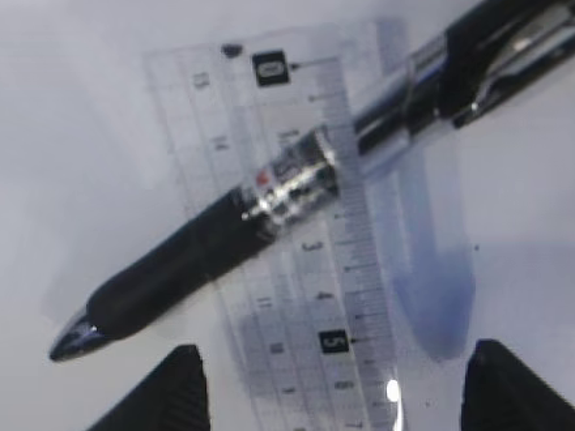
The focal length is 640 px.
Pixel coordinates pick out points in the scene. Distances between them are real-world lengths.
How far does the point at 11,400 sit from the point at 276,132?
93mm

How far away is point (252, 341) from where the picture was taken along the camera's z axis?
11.9cm

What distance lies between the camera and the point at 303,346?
0.385 feet

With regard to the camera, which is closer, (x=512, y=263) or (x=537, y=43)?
(x=537, y=43)

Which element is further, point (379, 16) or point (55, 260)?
point (55, 260)

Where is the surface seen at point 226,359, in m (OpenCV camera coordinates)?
(-0.013, 0.030, 0.134)

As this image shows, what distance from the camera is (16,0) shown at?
108 mm

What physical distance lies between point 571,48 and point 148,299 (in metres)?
0.08

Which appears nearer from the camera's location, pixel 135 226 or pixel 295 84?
pixel 295 84

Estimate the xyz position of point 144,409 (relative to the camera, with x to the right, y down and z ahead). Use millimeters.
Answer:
(-20, 28, 93)

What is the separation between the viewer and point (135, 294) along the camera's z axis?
0.12 m

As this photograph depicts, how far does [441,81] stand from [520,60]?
0.038ft

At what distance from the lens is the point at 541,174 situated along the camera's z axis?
107mm

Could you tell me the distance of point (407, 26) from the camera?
10.0 centimetres

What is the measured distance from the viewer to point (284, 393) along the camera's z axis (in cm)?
12.3

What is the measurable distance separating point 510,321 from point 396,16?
61 mm

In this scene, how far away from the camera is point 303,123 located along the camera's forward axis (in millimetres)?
98

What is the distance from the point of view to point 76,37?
109mm

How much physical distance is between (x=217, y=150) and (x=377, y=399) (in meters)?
0.06

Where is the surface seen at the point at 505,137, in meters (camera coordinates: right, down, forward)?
(0.036, -0.013, 0.105)
